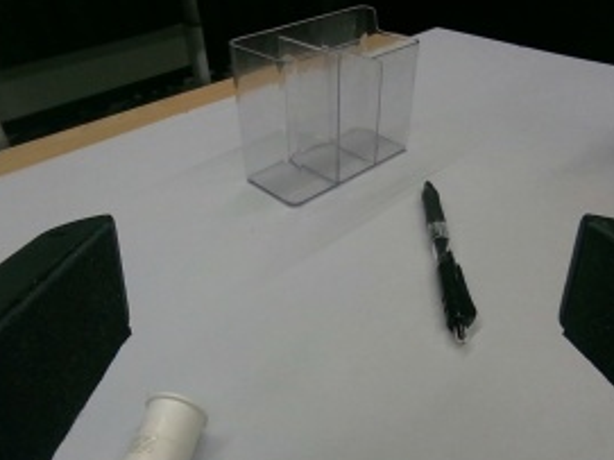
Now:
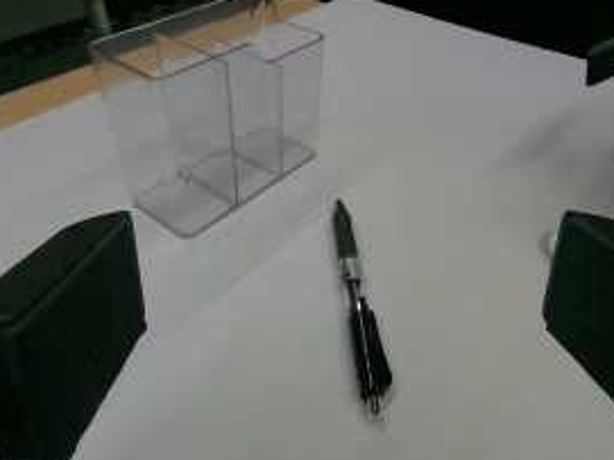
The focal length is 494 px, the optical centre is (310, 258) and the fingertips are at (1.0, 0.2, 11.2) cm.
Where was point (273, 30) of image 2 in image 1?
[374, 40]
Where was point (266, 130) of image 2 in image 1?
[362, 131]
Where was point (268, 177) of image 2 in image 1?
[363, 164]
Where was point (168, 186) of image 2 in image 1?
[280, 168]
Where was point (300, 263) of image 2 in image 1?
[392, 229]
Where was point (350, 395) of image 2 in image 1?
[437, 326]
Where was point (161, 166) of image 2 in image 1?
[276, 149]
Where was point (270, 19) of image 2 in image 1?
[372, 30]
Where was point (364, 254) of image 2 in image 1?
[450, 224]
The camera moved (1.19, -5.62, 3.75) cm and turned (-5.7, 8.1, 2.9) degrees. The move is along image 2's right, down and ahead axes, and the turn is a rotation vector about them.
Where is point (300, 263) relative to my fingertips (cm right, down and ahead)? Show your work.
In image 1: (392, 229)
Lens distortion: small
With the camera's turn undone = (392, 229) rotated by (5.7, -8.1, -2.9) degrees = (319, 178)
Parallax in y = 178 − 263 = -85 px
Pixels from centre = 178 − 258 = -80 px
Depth = (focal length × move down − pixels from centre × move ahead) ÷ parallax = (494 × (-5.62) − (-80) × 3.75) ÷ (-85) = (-2776.28 − (-300)) ÷ (-85) = -2476.28 ÷ (-85) = 29.1 cm
Right of the camera = (x − centre x) × depth ÷ focal length = (300 − 310) × 29.1 ÷ 494 = -0.6 cm
Down from the camera = (y − centre y) × depth ÷ focal length = (263 − 258) × 29.1 ÷ 494 = 0.3 cm
Offset = (right, down, depth) − fingertips = (-0.6, 0.3, 29.1) − (1.0, 0.2, 11.2) = (-1.6, 0.1, 17.9) cm
Would the fingertips close on that exact spot? no
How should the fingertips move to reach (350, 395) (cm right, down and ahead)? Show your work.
In image 1: (437, 326)
Lens distortion: small
With the camera's turn undone = (437, 326) rotated by (5.7, -8.1, -2.9) degrees = (366, 271)
Parallax in y = 271 − 395 = -124 px
Pixels from centre = 271 − 258 = 13 px
Depth = (focal length × move down − pixels from centre × move ahead) ÷ parallax = (494 × (-5.62) − 13 × 3.75) ÷ (-124) = (-2776.28 − 48.75) ÷ (-124) = -2825.03 ÷ (-124) = 22.8 cm
Right of the camera = (x − centre x) × depth ÷ focal length = (350 − 310) × 22.8 ÷ 494 = 1.8 cm
Down from the camera = (y − centre y) × depth ÷ focal length = (395 − 258) × 22.8 ÷ 494 = 6.3 cm
Offset = (right, down, depth) − fingertips = (1.8, 6.3, 22.8) − (1.0, 0.2, 11.2) = (0.8, 6.1, 11.6) cm
Would the fingertips close on that exact spot? no
